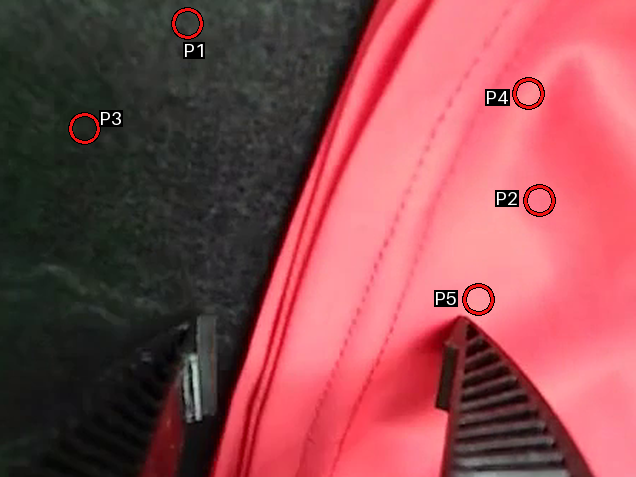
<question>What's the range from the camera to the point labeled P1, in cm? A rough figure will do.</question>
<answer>10</answer>
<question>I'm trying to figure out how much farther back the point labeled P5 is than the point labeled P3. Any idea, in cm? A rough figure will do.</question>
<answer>3</answer>
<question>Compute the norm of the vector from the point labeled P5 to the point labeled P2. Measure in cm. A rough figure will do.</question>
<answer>2</answer>
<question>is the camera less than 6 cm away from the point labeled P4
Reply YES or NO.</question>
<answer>NO</answer>
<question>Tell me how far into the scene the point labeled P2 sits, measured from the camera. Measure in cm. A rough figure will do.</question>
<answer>13</answer>
